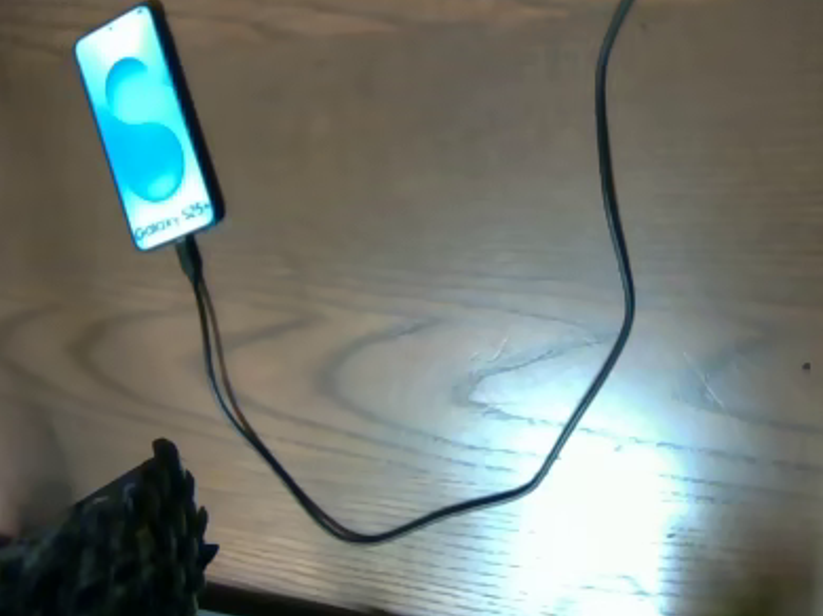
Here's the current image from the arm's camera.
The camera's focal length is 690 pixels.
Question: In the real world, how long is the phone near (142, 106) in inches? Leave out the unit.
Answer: 6.1

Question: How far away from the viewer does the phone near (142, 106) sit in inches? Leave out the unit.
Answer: 18.2

